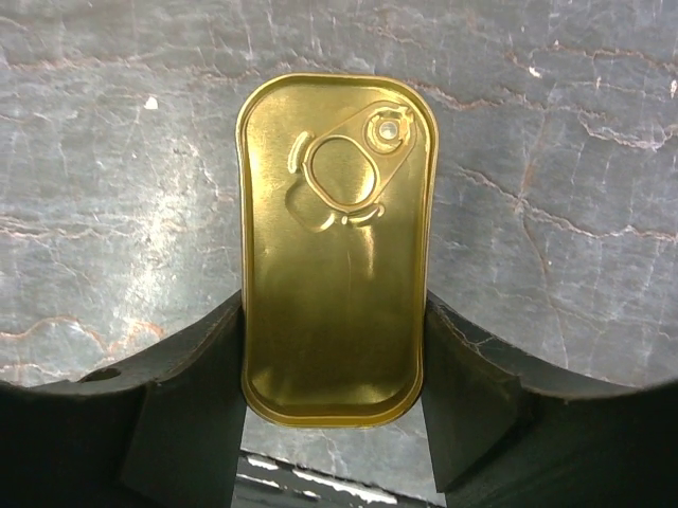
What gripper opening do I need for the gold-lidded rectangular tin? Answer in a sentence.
The gold-lidded rectangular tin has a width of 5.3 cm.
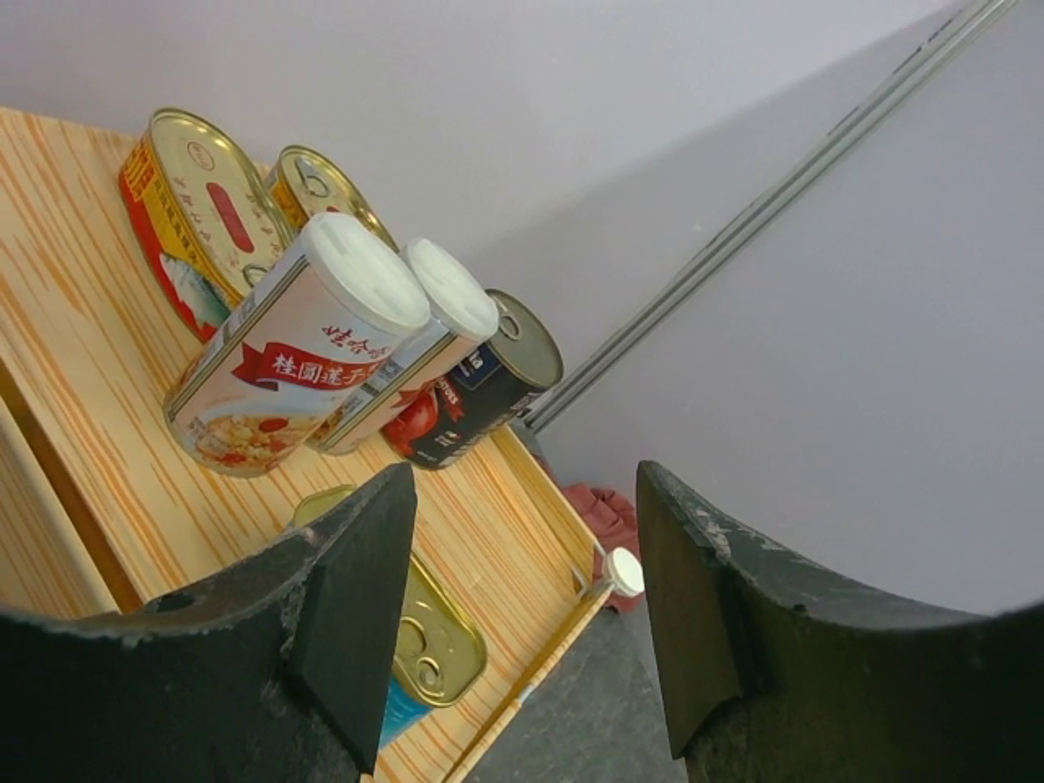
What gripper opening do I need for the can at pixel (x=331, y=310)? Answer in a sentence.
The can at pixel (x=331, y=310) has a width of 6.0 cm.
